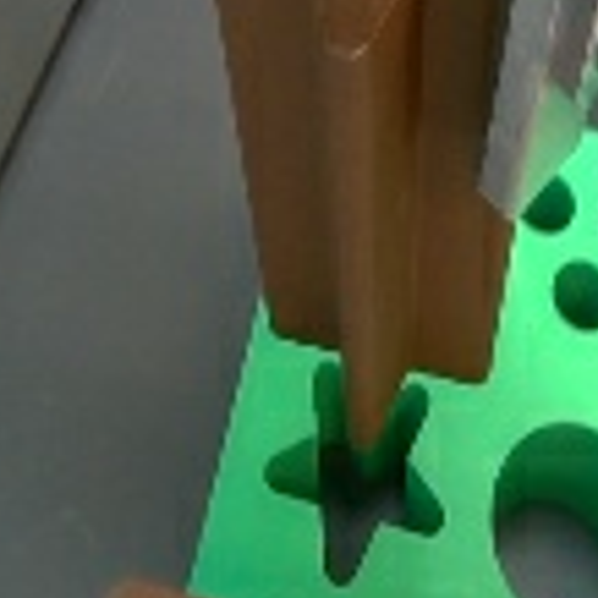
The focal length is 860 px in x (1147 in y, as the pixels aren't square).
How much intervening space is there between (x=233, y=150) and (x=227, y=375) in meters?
0.09

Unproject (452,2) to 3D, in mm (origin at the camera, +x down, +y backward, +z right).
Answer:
(-32, -122, 22)

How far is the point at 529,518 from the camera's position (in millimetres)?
313

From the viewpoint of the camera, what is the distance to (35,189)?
15.22 inches

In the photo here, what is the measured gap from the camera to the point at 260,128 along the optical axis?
0.15 meters

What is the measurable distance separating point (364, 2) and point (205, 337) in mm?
246

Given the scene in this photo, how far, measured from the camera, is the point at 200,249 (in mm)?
370

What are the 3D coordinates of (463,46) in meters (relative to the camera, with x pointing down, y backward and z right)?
(-0.028, -0.125, 0.024)

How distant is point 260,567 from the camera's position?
263mm

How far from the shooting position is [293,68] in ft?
0.44

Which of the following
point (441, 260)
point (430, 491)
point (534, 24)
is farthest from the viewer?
point (430, 491)

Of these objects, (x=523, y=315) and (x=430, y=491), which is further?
(x=523, y=315)

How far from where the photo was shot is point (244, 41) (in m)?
0.14

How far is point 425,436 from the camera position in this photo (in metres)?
0.28

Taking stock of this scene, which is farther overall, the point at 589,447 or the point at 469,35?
the point at 589,447

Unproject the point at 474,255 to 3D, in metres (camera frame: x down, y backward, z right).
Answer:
(-0.006, -0.152, 0.031)

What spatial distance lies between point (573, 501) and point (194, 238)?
0.17m

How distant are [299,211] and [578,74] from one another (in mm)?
60

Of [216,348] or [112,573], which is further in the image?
[216,348]

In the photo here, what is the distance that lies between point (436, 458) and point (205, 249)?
138 millimetres

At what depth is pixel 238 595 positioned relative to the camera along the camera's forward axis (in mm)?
260

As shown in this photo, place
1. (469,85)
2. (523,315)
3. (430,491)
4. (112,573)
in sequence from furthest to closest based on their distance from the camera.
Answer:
(112,573)
(523,315)
(430,491)
(469,85)

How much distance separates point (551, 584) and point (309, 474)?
0.09 meters
